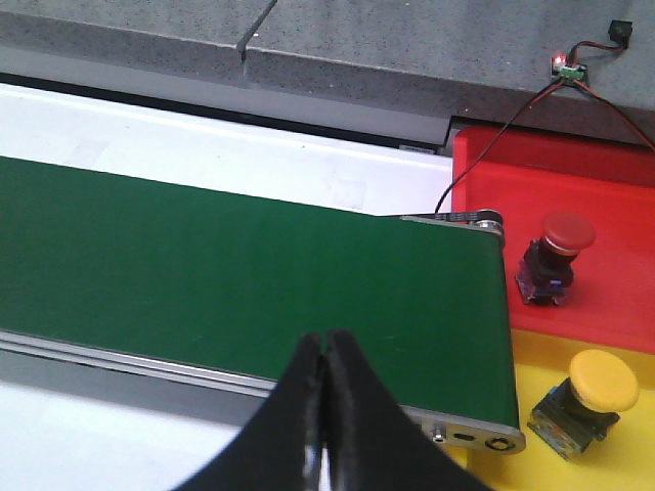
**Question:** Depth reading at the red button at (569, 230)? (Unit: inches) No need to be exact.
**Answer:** 15 inches

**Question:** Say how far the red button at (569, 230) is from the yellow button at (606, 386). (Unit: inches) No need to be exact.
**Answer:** 5 inches

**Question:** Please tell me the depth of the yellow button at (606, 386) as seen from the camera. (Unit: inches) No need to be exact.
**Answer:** 11 inches

